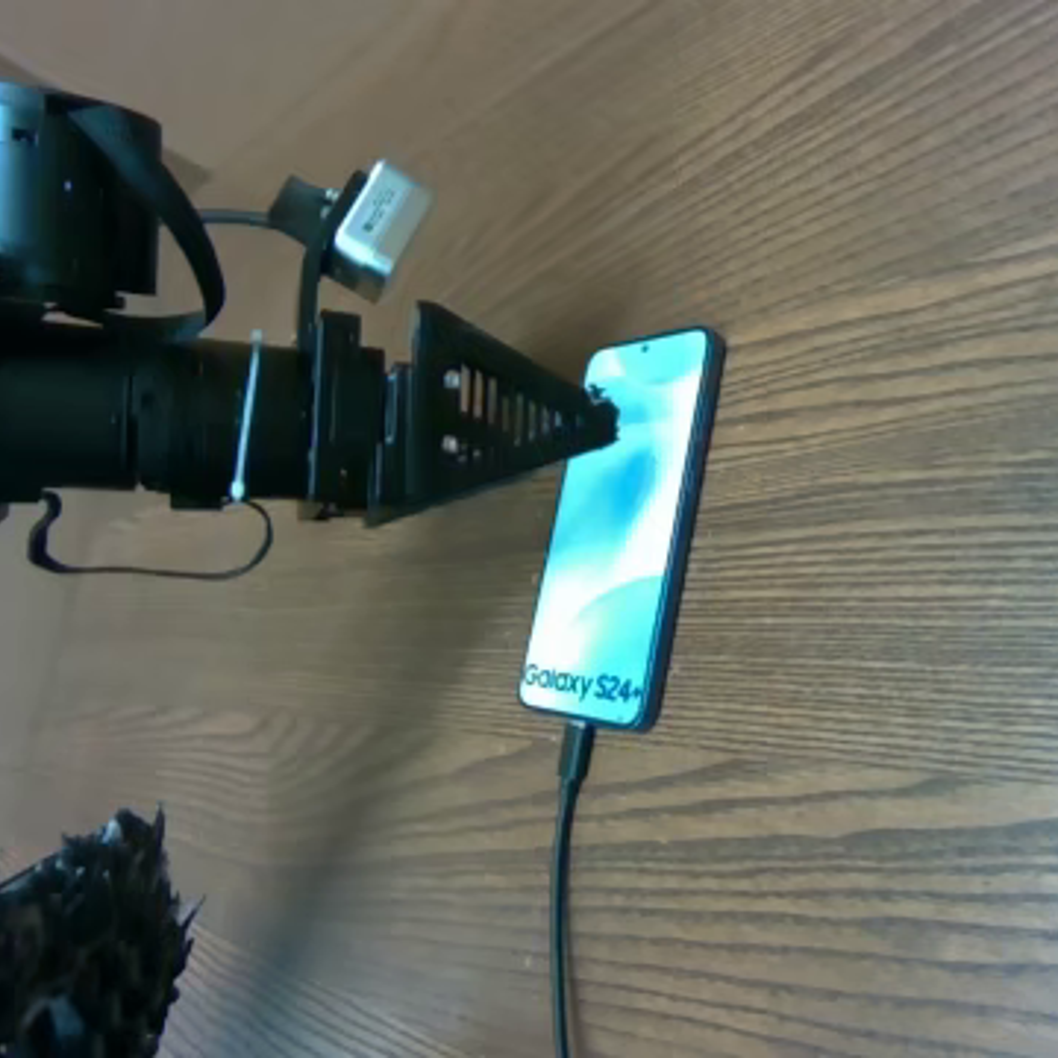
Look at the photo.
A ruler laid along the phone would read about 16 centimetres.
